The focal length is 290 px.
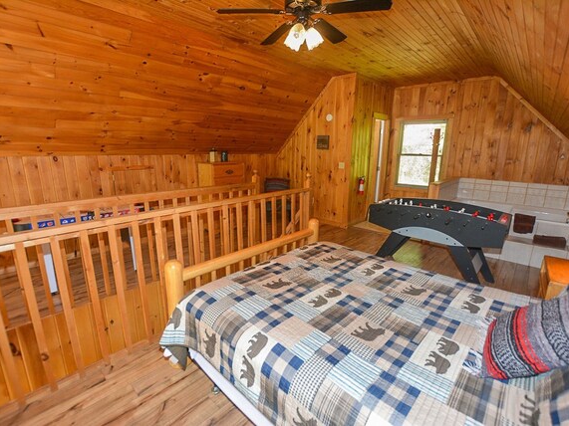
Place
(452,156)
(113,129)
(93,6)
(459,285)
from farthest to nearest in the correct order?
(452,156), (113,129), (93,6), (459,285)

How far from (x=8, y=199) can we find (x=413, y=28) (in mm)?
4676

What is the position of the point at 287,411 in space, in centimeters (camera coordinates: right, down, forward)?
(1, 78, 114)

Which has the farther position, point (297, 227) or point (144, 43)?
point (297, 227)

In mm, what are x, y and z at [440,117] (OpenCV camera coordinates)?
(2795, -1700, 5185)

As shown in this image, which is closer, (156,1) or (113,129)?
(156,1)

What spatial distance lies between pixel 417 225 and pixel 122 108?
11.5ft

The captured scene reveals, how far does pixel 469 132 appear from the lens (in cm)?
499

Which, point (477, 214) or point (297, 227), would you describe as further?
point (297, 227)

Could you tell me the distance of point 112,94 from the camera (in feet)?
10.2

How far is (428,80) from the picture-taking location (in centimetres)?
498

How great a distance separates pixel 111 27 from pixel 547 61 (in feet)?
10.9

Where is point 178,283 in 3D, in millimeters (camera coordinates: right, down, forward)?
(-635, 422, 1741)

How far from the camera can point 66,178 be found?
362 cm

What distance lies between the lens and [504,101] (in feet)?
15.0

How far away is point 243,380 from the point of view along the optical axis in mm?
1312

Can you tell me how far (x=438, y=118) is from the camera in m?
5.21

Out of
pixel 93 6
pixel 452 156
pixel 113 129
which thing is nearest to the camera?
pixel 93 6

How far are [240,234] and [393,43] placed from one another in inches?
108

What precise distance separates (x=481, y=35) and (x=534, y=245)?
2.53 meters

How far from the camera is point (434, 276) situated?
6.32 feet

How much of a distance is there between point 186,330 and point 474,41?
386 centimetres

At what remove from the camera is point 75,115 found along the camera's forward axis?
3.13 m
